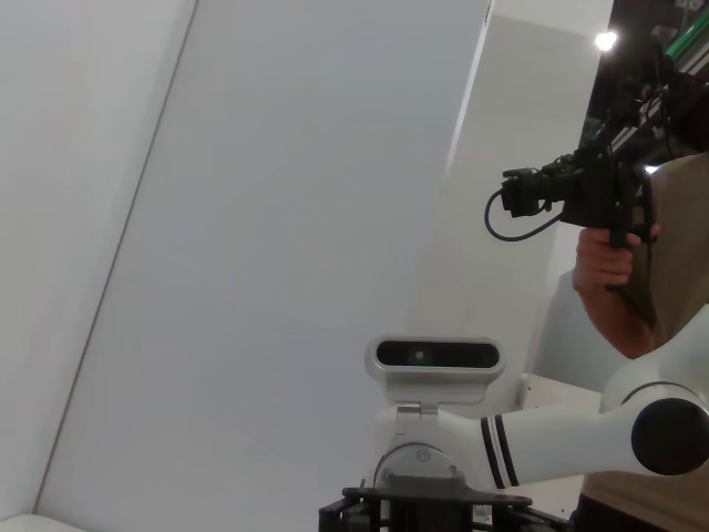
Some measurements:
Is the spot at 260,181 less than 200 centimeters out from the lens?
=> yes
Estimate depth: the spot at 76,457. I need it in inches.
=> The depth is 34.1 inches.
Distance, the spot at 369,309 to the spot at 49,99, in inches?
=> About 17.4 inches apart.
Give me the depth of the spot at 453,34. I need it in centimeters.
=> Its depth is about 92.2 centimeters.
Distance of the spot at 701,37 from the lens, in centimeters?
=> It's about 396.2 centimeters away.
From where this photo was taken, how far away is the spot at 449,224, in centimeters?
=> About 196.9 centimeters.
